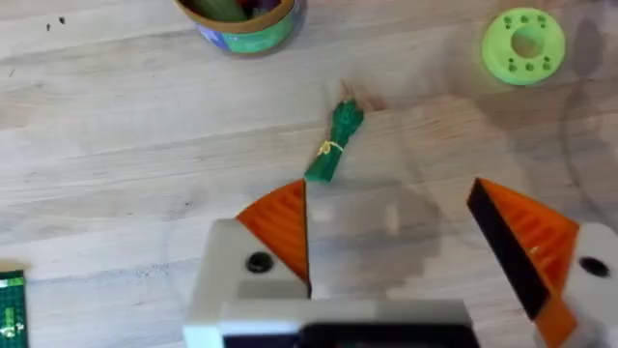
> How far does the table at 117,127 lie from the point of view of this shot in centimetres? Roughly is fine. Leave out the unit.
42
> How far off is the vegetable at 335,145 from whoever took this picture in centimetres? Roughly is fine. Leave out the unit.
39
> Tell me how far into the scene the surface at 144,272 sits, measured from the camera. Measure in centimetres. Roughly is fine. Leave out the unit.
41
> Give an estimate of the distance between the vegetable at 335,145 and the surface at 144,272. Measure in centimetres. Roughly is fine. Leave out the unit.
26
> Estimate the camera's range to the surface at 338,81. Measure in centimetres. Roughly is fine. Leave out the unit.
42
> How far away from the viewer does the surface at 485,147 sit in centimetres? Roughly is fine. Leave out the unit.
41
